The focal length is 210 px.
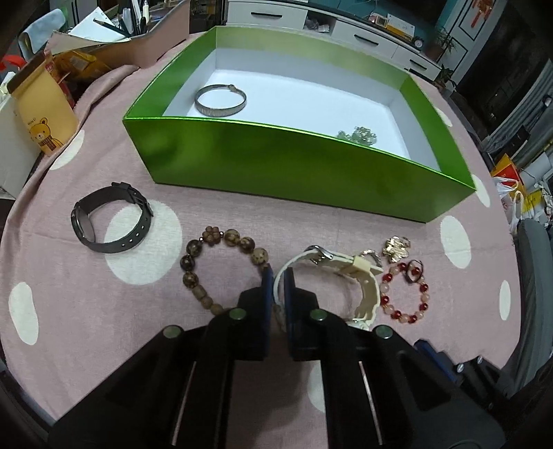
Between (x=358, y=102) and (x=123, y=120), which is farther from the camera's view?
(x=358, y=102)

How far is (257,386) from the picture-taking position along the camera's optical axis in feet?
0.364

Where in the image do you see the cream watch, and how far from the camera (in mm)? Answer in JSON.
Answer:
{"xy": [359, 276], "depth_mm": 132}

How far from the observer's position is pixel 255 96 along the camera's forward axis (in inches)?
8.73

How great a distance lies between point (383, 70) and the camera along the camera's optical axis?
0.703ft

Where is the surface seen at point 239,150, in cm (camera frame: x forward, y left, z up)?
(12.0, 2.2, 4.1)

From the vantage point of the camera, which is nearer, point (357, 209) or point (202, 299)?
point (202, 299)

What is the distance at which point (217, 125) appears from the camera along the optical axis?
0.102m

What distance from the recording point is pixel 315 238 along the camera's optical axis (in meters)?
0.162

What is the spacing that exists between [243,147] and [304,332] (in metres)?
0.100

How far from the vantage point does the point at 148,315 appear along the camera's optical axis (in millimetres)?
118

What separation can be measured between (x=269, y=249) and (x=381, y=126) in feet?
0.730

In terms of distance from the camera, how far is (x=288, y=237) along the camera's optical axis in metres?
0.159

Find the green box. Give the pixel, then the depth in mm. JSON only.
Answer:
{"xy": [294, 162], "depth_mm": 126}

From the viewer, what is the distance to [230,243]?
146 mm

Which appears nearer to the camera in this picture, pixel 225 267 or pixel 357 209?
pixel 225 267

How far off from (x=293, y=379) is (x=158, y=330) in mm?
99

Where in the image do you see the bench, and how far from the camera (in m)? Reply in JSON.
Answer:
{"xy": [241, 221], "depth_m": 0.159}

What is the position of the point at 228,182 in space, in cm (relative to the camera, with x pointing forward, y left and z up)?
(15.2, 3.6, 2.7)

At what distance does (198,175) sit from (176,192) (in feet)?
0.097
